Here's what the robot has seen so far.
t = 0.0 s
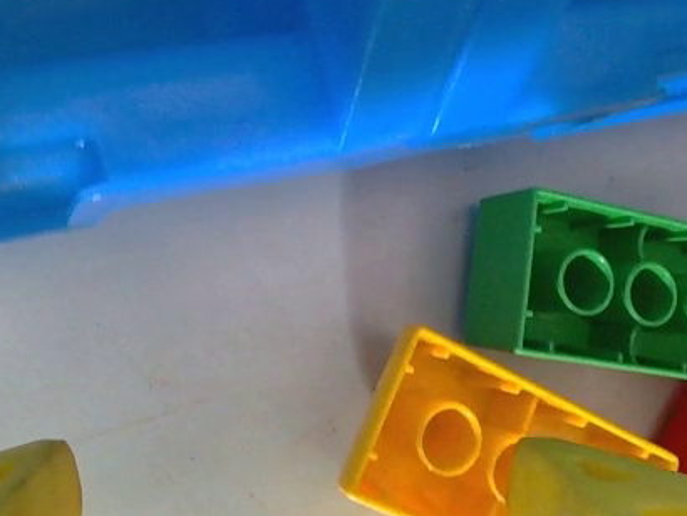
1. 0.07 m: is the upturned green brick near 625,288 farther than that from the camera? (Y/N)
Y
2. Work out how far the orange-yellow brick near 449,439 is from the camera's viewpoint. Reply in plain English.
I'd say 0.122 m.
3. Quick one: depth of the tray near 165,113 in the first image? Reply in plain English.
The tray near 165,113 in the first image sits about 0.069 m away.
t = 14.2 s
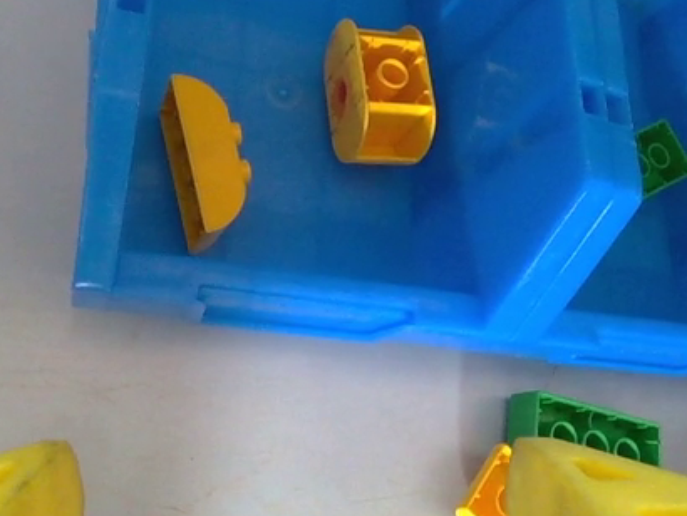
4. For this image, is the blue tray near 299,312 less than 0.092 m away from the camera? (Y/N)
N
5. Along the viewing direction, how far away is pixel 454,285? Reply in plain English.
Roughly 0.261 m from the viewpoint.
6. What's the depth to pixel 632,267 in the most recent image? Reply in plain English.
0.349 m or so.
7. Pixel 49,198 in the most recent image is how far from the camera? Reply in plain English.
Estimated at 0.249 m.
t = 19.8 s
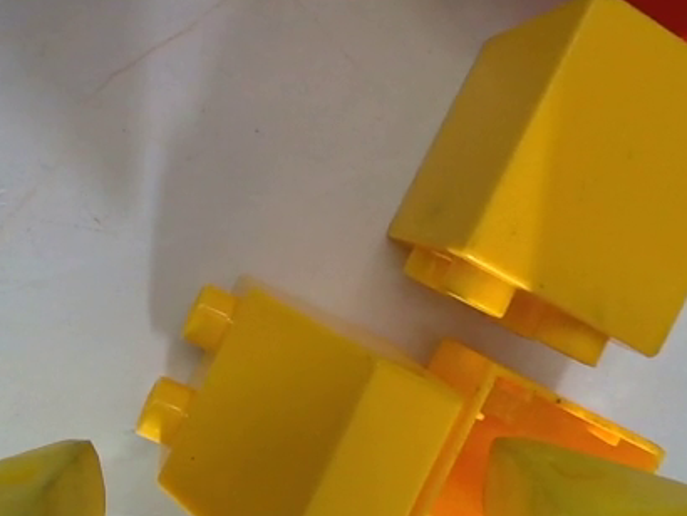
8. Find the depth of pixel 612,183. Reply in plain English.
Around 0.087 m.
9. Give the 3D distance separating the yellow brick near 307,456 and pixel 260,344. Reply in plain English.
My estimate is 0.017 m.
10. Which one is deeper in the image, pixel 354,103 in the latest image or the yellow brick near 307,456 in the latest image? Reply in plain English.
Pixel 354,103 in the latest image is deeper.
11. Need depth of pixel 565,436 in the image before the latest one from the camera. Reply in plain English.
The camera is 0.288 m from pixel 565,436 in the image before the latest one.
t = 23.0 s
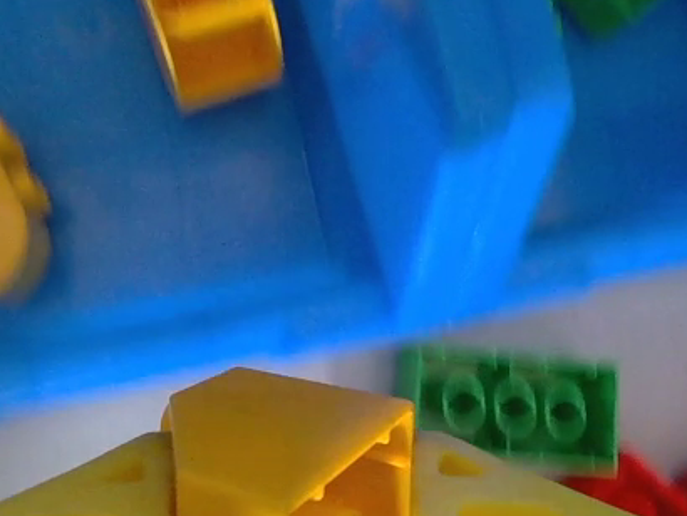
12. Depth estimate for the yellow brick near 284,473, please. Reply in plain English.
The yellow brick near 284,473 sits about 0.069 m away.
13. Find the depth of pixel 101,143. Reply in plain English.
It's about 0.200 m away.
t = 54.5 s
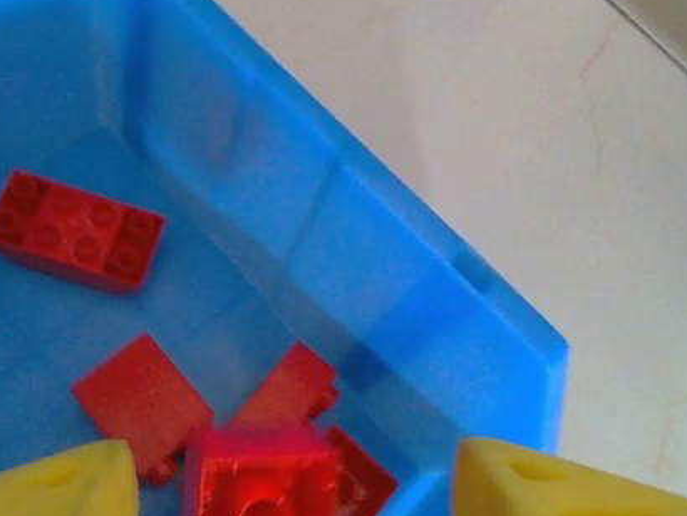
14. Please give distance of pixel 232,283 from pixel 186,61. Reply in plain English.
Around 0.099 m.
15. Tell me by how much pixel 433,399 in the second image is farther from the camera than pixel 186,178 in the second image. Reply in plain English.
Depth difference is 0.041 m.
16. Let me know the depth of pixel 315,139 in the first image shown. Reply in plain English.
Roughly 0.075 m from the viewpoint.
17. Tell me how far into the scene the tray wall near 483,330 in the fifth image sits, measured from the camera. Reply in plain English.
Looks like 0.188 m.
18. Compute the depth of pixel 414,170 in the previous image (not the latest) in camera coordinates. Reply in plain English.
That's 0.130 m.
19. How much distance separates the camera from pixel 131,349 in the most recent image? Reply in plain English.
Looks like 0.223 m.
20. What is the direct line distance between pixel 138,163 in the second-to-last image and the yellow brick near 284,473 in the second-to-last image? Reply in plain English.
Somewhere around 0.154 m.
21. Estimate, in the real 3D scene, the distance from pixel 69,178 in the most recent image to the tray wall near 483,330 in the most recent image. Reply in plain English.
Estimated: 0.184 m.
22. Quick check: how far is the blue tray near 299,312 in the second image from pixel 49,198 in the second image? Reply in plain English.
It's about 0.111 m.
